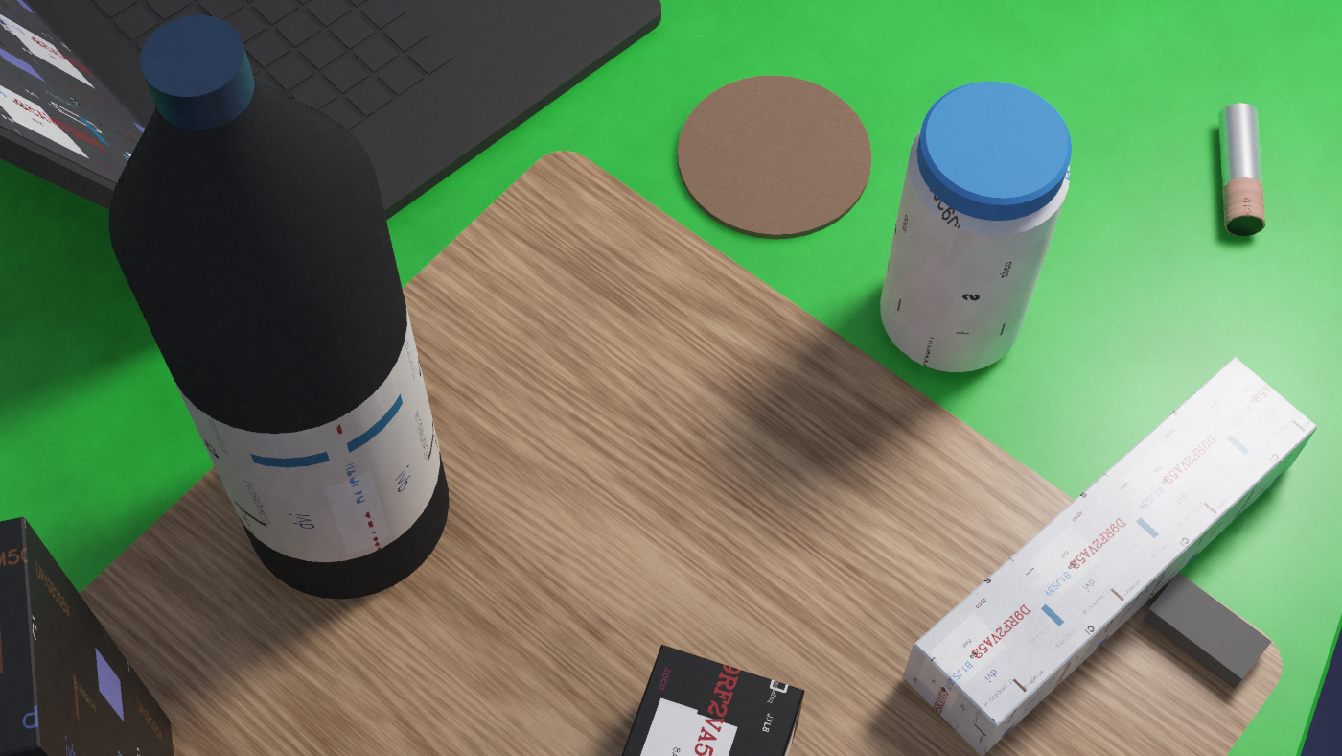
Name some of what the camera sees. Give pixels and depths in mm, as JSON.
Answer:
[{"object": "block", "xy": [1207, 630], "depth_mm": 782}, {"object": "box", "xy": [1105, 555], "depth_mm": 768}]

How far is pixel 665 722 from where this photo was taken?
72.9cm

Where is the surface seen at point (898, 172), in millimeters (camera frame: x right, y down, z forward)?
(110, -99, 907)

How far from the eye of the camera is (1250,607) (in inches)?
31.52

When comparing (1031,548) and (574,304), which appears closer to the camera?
(1031,548)

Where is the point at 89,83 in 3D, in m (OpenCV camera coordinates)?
(-0.271, -0.137, 0.880)

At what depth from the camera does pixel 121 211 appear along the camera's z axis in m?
0.600

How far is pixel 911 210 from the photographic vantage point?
772 mm

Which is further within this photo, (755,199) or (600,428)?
(755,199)

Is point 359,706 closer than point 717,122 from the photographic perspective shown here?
Yes

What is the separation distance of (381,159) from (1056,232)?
1.055 ft

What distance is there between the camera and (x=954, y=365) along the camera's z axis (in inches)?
33.15

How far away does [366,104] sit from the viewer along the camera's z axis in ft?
2.982

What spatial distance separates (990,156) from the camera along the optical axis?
74.3 cm

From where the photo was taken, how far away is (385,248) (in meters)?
0.634

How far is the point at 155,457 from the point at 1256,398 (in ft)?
1.570

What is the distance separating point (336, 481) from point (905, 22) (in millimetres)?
409

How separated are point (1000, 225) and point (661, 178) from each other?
0.689 ft
